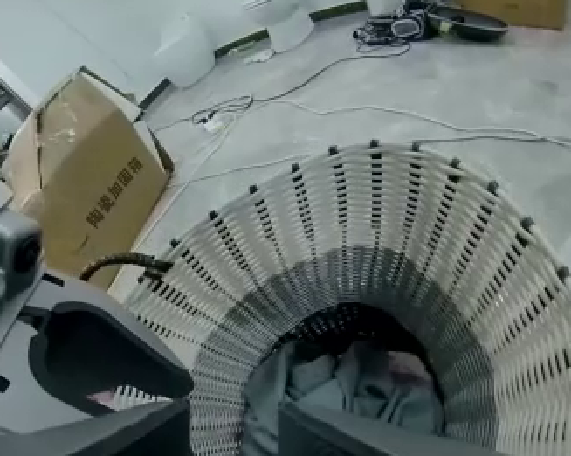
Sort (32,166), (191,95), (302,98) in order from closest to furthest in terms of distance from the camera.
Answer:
(32,166) → (302,98) → (191,95)

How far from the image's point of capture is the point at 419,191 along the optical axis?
0.787 ft

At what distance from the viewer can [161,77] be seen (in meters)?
2.736

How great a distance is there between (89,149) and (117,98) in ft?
0.860

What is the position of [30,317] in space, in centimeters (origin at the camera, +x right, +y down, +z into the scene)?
(-11.9, 3.8, 8.4)

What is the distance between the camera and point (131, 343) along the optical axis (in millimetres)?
120

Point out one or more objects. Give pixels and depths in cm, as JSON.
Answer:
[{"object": "cloth", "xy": [355, 381], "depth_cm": 29.4}]

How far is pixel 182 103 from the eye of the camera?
2.013m

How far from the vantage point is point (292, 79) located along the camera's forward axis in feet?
4.773

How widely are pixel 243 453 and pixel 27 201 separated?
38.28 inches

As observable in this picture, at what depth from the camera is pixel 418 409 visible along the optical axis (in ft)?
0.881

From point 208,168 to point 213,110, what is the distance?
650 mm

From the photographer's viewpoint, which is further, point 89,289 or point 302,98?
point 302,98

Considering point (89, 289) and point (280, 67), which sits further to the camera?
point (280, 67)

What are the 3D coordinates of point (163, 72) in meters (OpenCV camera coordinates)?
(-1.087, -1.523, 2.211)

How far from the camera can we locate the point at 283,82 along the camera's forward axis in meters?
1.458

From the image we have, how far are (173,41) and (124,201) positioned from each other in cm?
190.2

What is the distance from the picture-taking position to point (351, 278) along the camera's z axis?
37.0 cm
